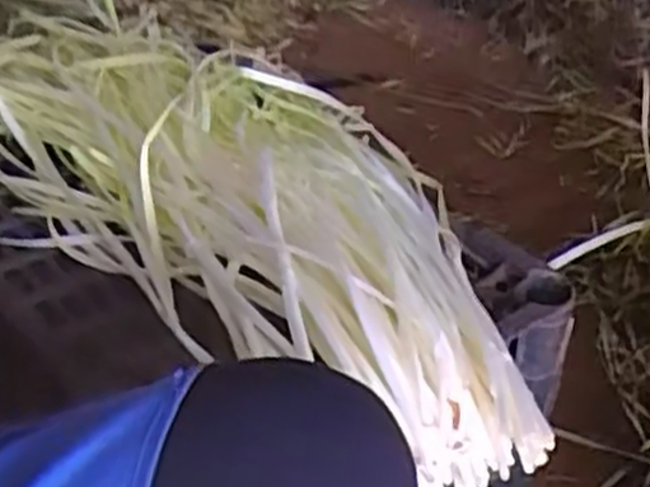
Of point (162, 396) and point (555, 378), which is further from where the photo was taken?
point (555, 378)

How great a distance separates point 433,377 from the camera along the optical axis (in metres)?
0.575

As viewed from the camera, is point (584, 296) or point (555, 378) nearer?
point (555, 378)

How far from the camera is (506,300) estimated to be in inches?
27.02

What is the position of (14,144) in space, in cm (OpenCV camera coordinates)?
(-24.7, -7.9, 78.8)

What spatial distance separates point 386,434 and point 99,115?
433mm

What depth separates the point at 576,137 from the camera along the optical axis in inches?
57.08

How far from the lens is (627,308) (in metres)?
1.131

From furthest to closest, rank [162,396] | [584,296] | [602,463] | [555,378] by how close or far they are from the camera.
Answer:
[584,296] → [602,463] → [555,378] → [162,396]

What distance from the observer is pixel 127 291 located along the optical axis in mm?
678

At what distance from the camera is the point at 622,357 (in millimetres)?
1037

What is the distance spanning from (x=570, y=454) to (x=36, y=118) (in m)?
0.592

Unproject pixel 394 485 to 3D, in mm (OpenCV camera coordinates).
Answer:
(29, 102, 400)

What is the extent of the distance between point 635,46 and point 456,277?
1162mm

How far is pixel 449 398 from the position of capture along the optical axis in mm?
568

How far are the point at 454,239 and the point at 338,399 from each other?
336mm

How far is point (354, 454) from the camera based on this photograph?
40.5 centimetres

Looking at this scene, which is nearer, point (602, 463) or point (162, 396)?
point (162, 396)

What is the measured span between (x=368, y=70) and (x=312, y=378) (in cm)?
114.0

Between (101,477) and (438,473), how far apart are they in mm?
249

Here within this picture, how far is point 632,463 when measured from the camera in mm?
933

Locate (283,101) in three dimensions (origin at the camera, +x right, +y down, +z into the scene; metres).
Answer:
(-0.034, -0.118, 0.801)

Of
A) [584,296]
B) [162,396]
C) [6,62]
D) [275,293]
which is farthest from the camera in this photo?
[584,296]
